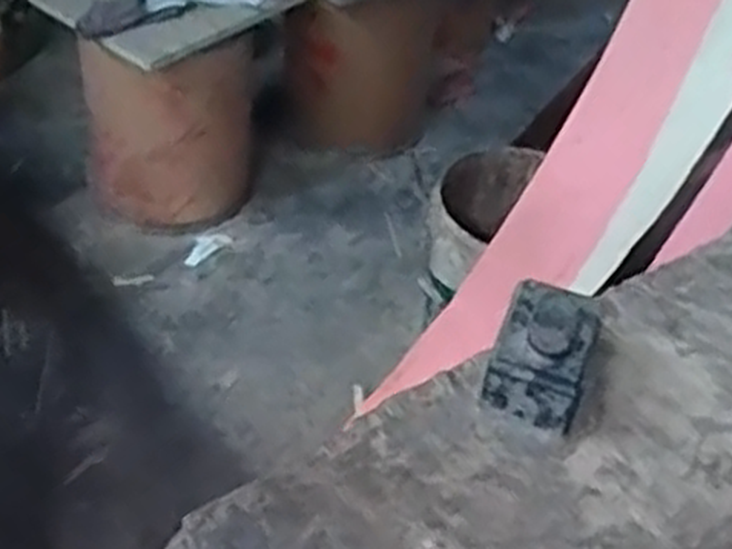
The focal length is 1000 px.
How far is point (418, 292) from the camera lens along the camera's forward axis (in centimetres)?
190.0

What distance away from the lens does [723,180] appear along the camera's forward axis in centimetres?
123.0

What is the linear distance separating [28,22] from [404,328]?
955mm

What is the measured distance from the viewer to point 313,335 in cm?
184.6

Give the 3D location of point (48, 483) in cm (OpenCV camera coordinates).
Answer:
(-49.5, 32.6, 154.9)

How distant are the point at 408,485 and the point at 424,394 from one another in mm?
87

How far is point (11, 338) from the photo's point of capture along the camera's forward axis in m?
1.681

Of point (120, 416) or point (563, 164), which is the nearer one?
point (563, 164)

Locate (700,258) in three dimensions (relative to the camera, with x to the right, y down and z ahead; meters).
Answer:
(0.309, -0.015, 0.937)

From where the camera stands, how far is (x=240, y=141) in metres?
1.941

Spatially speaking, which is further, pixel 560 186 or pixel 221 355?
pixel 221 355

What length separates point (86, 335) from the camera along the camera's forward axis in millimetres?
1625

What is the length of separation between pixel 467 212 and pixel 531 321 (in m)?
1.044

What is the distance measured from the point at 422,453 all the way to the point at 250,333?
1.085 m

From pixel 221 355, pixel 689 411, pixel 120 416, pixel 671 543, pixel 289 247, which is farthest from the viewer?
pixel 289 247

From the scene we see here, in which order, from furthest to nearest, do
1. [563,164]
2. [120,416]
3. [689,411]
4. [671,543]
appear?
1. [120,416]
2. [563,164]
3. [689,411]
4. [671,543]

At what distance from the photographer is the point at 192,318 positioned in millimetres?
1786

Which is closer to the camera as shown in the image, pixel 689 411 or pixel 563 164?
pixel 689 411

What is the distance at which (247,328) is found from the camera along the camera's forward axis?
5.988ft

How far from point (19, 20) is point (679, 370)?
1.574 meters

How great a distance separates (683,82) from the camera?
4.044 feet

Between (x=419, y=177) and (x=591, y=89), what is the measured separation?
809 mm

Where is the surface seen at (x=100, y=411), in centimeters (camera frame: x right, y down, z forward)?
(-42.2, 21.9, 158.5)
